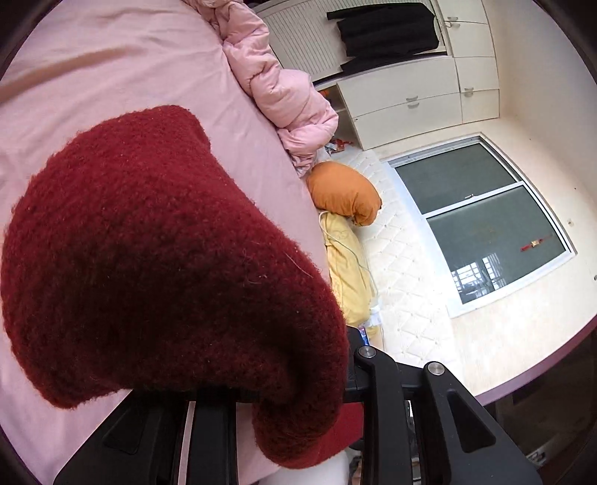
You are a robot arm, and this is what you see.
<question>Is the spot at (282, 143) nearer the camera than the spot at (223, 79), or is it the reverse?</question>
<answer>the spot at (223, 79)</answer>
<question>Q: distance between the spot at (346, 119) and the spot at (223, 79)? In millimetres, please.</question>
<answer>roughly 1490 mm</answer>
<question>Find the depth of the spot at (370, 380). In millimetres, please.</question>
<answer>roughly 67 mm</answer>
<question>100 mm: is the spot at (382, 380) farther than that from the camera?</question>
<answer>no</answer>
<question>Does the camera see the spot at (377, 263) at a greater distance than the spot at (346, 119)?</question>
<answer>no</answer>
